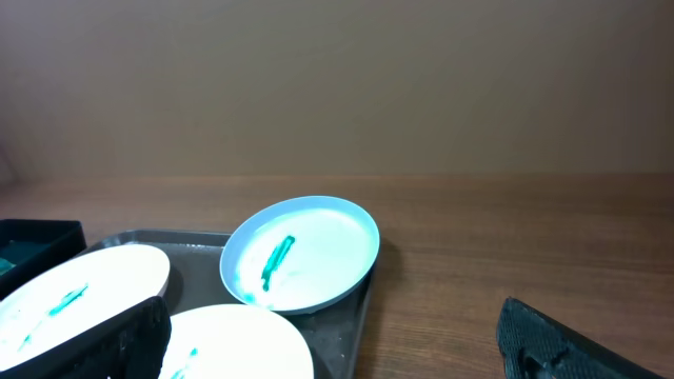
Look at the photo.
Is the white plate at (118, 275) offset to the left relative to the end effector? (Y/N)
Y
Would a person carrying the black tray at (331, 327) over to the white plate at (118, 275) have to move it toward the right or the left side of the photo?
Left
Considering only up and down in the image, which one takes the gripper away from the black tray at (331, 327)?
Up
